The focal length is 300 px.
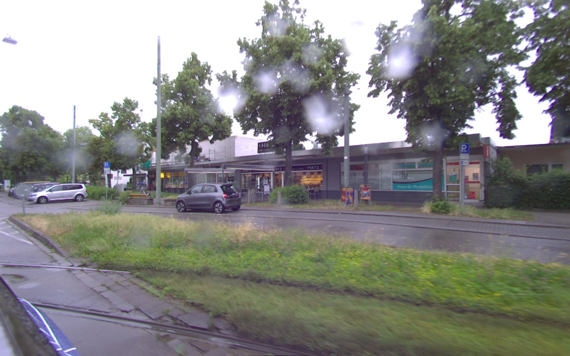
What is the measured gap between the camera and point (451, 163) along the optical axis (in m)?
17.9

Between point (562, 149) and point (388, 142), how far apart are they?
10.0 meters

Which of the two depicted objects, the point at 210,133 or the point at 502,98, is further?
the point at 210,133

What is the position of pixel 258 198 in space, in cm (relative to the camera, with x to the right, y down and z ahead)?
(-196, 191, 2672)

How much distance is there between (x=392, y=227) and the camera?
32.7 ft

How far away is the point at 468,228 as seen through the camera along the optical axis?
31.0 ft

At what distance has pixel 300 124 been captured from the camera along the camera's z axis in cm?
1877

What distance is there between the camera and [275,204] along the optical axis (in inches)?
724

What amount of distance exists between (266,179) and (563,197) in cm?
2080

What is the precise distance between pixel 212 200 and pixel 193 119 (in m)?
11.9

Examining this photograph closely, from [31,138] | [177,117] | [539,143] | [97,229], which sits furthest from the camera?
[31,138]

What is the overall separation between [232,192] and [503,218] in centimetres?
1182

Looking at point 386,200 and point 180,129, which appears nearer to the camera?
point 386,200

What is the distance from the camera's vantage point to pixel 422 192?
18.9m

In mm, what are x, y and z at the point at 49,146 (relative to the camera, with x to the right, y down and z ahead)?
(-36947, -4758, 47351)

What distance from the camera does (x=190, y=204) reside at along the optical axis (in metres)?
15.7

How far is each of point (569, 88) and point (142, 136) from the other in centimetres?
3459

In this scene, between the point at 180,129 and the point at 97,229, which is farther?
the point at 180,129

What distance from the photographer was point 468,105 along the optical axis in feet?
41.6

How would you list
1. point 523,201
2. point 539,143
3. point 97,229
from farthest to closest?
1. point 539,143
2. point 523,201
3. point 97,229

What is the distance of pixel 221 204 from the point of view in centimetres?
1485

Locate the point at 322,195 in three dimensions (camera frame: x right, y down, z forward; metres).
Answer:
(3.37, 1.41, 23.93)

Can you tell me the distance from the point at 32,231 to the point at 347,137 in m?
13.7
